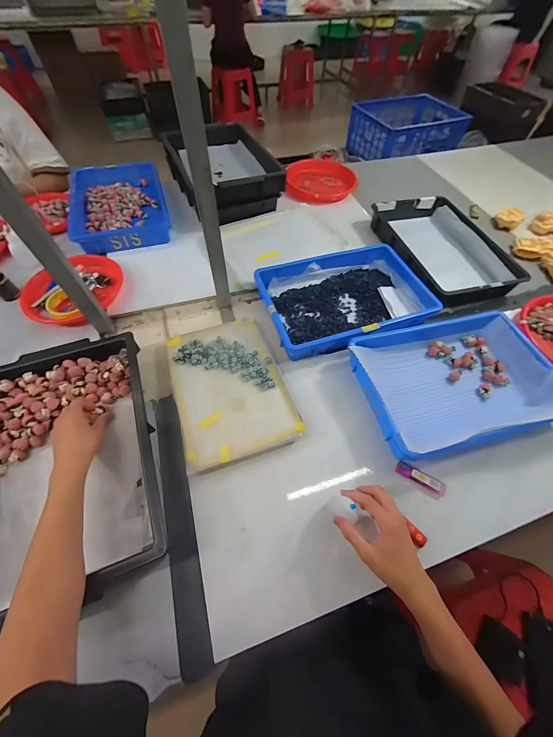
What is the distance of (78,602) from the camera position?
31.3 centimetres

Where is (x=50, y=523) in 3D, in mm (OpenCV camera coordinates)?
(-278, 190, 338)

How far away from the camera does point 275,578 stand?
0.390 meters

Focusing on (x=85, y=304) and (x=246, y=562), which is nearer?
(x=246, y=562)

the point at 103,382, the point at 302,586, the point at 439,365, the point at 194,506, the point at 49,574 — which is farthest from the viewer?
the point at 439,365

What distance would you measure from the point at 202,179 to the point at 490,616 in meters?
1.007

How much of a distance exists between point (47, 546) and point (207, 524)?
0.628ft

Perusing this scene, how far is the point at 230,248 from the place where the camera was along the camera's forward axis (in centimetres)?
73.2

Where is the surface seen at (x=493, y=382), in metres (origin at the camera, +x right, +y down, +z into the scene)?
(0.443, 0.029, 0.564)

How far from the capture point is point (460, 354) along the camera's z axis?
0.590m

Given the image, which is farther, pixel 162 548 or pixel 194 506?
pixel 194 506

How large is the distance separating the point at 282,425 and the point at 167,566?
10.35 inches

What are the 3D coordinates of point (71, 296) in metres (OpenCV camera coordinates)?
(-0.379, -0.133, 0.509)

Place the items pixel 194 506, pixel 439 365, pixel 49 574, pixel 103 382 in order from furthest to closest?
pixel 439 365 → pixel 103 382 → pixel 194 506 → pixel 49 574

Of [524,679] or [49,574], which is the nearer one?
[49,574]

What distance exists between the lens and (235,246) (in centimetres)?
73.8

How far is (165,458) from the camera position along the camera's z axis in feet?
1.586

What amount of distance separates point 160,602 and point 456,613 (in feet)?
2.048

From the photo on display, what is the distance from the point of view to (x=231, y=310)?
671 millimetres

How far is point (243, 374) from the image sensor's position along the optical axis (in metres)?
0.554

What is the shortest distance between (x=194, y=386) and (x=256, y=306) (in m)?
0.253

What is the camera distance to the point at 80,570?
1.084 ft

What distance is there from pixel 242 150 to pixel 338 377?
0.875m
